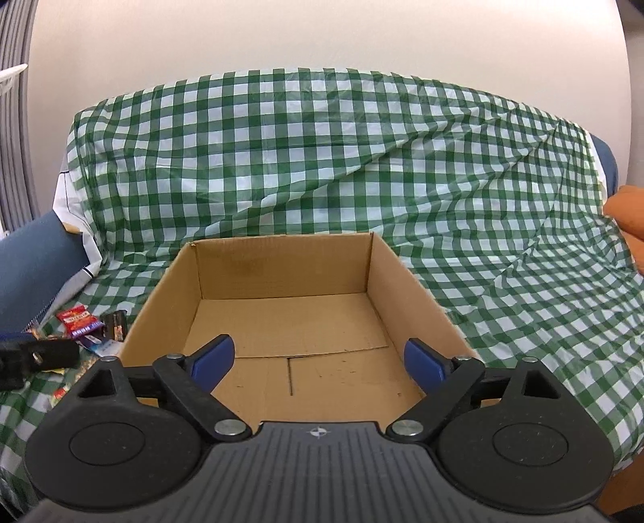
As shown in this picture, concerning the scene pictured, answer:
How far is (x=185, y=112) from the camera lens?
0.589 meters

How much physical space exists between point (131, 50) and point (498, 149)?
1112mm

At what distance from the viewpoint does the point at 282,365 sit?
34.2cm

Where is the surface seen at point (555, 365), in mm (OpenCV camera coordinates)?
(357, 143, 332)

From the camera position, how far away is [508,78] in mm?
724

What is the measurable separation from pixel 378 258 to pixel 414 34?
2.475 ft

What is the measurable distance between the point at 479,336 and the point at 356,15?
0.873 metres

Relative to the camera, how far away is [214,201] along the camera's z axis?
614 mm

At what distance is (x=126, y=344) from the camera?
0.197m

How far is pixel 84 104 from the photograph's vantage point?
24.31 inches

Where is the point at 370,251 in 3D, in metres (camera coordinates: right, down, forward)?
(0.078, -0.028, 0.451)

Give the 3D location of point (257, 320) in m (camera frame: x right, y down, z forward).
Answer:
(-0.086, 0.071, 0.419)

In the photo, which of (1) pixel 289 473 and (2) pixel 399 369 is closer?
(1) pixel 289 473

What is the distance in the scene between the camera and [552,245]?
70.4cm

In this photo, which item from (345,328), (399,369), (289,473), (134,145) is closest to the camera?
(289,473)

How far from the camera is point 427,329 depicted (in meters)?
0.281

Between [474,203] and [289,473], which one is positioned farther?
[474,203]

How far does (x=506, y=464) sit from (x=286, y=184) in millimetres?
643

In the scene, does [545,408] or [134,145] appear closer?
[545,408]

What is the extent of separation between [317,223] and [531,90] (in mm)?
961

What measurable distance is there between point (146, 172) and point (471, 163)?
797 millimetres

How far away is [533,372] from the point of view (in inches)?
2.81

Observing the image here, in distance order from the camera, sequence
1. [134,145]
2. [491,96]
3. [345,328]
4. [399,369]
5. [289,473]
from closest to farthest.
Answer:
[289,473], [399,369], [345,328], [134,145], [491,96]
